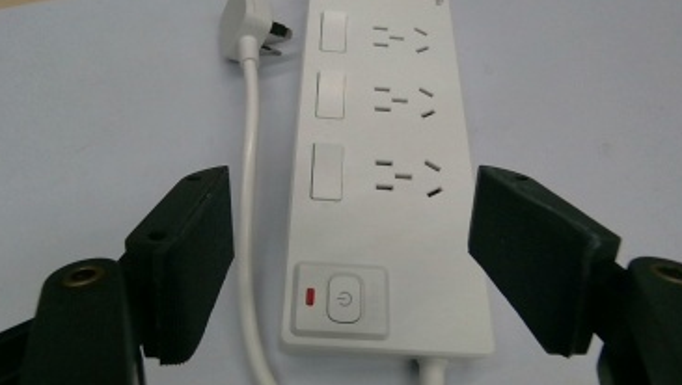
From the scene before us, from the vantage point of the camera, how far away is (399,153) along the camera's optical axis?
19.4 cm

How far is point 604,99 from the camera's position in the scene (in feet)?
0.835

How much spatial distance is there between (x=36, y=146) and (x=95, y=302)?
0.187 meters

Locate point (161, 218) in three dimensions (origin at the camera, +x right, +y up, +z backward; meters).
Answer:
(-0.036, -0.005, -0.079)

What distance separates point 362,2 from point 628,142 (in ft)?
0.578

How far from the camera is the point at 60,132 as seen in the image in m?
0.206

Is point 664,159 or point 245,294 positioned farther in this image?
point 664,159

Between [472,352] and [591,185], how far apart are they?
5.07 inches

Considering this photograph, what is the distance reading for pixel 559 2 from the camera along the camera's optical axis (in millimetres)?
289

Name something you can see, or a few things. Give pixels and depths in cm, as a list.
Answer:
- power button (343, 296): 16.0 cm
- power strip (388, 164): 19.1 cm

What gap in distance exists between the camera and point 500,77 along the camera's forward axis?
253 mm

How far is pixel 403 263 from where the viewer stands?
171 millimetres

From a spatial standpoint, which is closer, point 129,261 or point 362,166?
point 129,261

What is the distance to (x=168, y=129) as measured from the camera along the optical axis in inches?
8.40

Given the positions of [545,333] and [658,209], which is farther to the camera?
[658,209]

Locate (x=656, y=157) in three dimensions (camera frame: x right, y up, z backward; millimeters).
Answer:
(183, 21, -240)

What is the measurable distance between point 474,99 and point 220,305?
0.182 m

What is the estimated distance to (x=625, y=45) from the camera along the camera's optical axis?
0.911 ft
